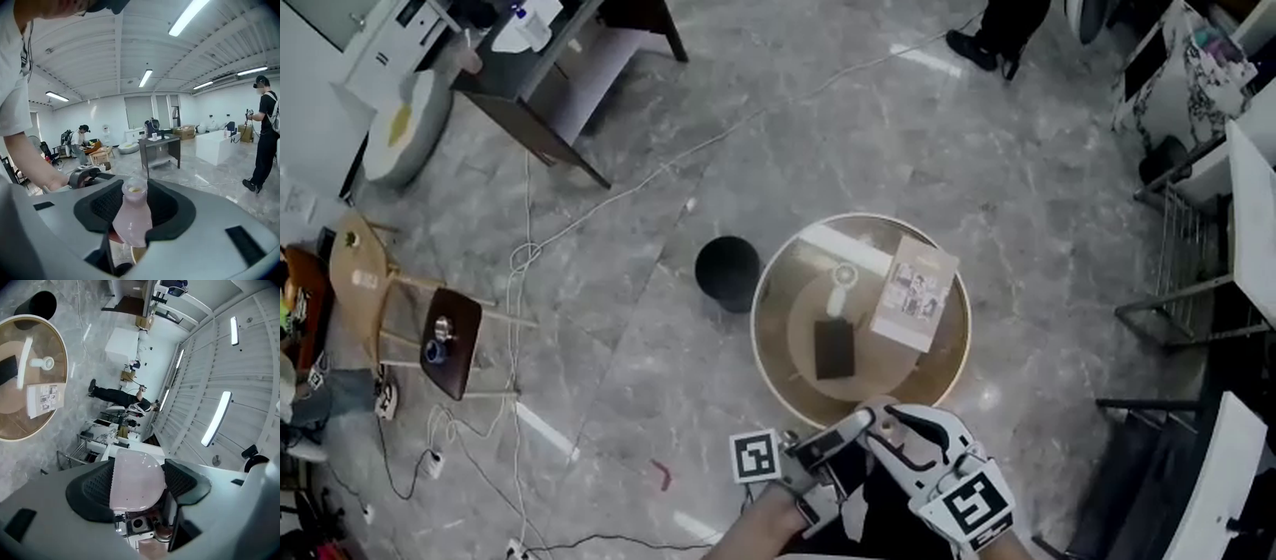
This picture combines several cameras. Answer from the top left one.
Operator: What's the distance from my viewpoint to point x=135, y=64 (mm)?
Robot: approx. 1988 mm
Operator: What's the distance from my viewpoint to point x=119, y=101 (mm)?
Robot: approx. 4045 mm
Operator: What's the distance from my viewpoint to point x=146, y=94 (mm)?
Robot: approx. 4346 mm
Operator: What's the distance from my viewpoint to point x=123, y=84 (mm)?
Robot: approx. 3197 mm
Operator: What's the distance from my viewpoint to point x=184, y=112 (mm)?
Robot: approx. 4851 mm
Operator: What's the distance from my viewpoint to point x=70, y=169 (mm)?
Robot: approx. 2256 mm
